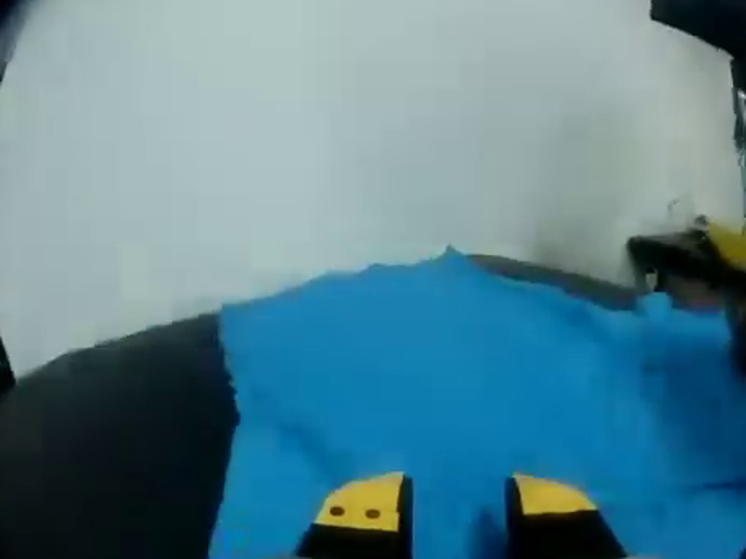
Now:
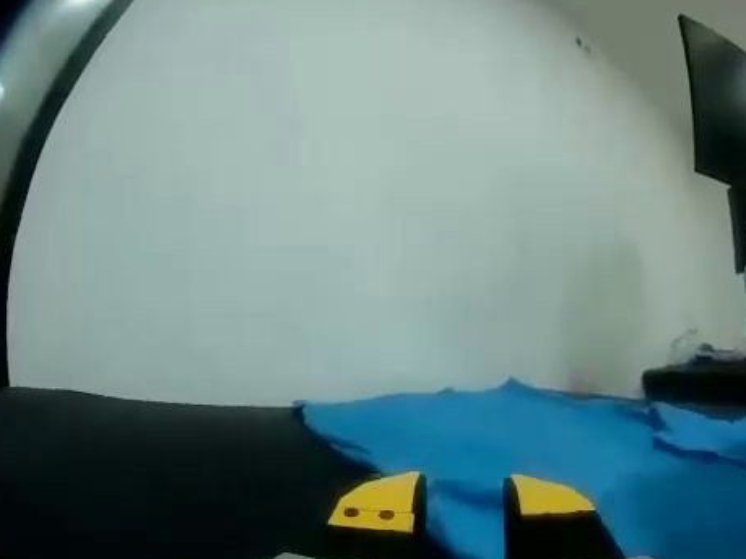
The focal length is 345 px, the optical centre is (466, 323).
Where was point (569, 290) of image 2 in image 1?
[541, 151]
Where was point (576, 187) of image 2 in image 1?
[549, 47]
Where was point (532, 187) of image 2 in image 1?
[495, 50]
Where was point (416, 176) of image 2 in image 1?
[358, 58]
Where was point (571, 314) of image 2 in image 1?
[543, 176]
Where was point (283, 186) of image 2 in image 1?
[219, 105]
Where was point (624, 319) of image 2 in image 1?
[607, 181]
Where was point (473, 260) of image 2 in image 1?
[427, 131]
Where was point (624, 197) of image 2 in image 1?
[610, 57]
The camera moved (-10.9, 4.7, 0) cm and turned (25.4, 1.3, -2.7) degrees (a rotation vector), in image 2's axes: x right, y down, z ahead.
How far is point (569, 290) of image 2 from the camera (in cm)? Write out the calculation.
Same point in image 1: (541, 151)
Lens distortion: too large to triangulate
Depth by eye ≈ 101.5 cm
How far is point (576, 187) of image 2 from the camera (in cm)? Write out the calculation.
Same point in image 1: (549, 47)
Lens distortion: too large to triangulate
Depth by eye ≈ 105.7 cm
